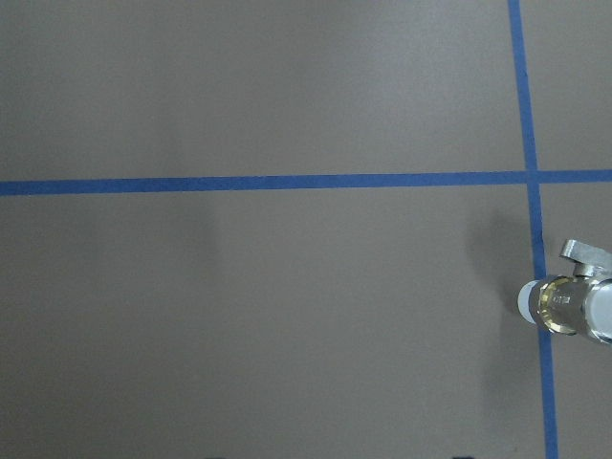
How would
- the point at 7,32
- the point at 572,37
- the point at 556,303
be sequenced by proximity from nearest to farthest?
1. the point at 556,303
2. the point at 7,32
3. the point at 572,37

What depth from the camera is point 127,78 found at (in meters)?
0.33

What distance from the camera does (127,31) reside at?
0.33 metres

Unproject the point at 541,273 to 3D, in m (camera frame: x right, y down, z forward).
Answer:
(0.183, 0.033, 0.344)

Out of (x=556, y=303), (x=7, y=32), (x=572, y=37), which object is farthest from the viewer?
(x=572, y=37)

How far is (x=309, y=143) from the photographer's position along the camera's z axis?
1.095 ft

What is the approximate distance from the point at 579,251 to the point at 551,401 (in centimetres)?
12.5

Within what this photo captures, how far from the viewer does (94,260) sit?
313 mm

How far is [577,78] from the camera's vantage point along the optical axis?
0.36 m

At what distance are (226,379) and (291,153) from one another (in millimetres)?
171

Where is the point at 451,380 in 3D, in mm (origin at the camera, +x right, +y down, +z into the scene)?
(109, 111, 331)

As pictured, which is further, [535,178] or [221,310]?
[535,178]

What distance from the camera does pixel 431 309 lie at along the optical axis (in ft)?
1.09

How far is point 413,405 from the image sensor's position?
1.072 feet

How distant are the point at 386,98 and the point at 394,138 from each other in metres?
0.03

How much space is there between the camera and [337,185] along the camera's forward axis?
13.12 inches

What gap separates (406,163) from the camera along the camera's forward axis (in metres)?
0.34

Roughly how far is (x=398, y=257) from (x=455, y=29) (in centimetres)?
18.8

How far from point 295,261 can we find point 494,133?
0.611 ft

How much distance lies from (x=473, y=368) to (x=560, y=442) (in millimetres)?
89

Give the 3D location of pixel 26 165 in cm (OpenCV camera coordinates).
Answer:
(-19.8, -4.7, 31.4)

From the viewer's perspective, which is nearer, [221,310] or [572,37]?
[221,310]

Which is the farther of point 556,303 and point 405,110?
point 405,110
